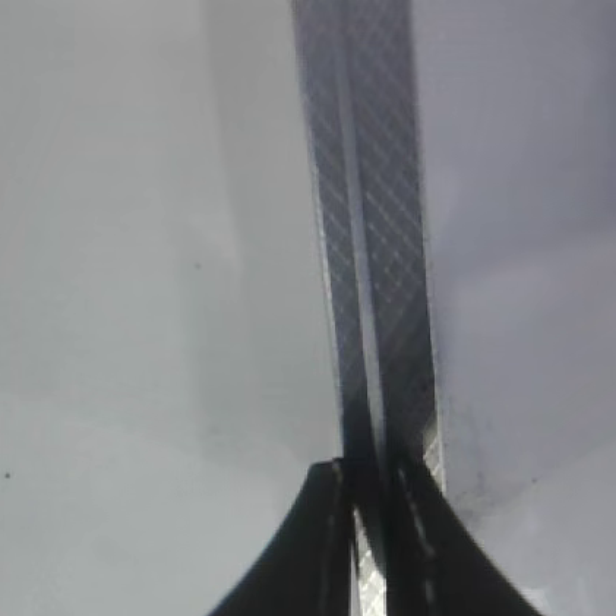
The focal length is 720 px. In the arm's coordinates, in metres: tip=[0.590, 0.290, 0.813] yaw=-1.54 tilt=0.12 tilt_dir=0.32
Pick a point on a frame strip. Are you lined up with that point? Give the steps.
Frame strip: pixel (378, 220)
Going straight down, the gripper lands at: (374, 476)
Gap right in the image ≈ 0.000 m
Gap up in the image ≈ 0.052 m
Image right, in the arm's axes = (cos(yaw), sin(yaw)) = (cos(-1.54), sin(-1.54)) = (0.031, -1.000)
Image up, in the arm's axes = (-sin(yaw), cos(yaw)) = (1.000, 0.031)
Move = gap right × image right + gap up × image up = 0.000 × (0.031, -1.000) + 0.052 × (1.000, 0.031) = (0.052, 0.002) m
Goal = tip + move = (0.590, 0.290) + (0.052, 0.002) = (0.642, 0.292) m
Length of the move = √(0.052² + 0.002²) = 0.052 m
Lined up (within 0.02 m)? 0.052 ≥ 0.02, so no
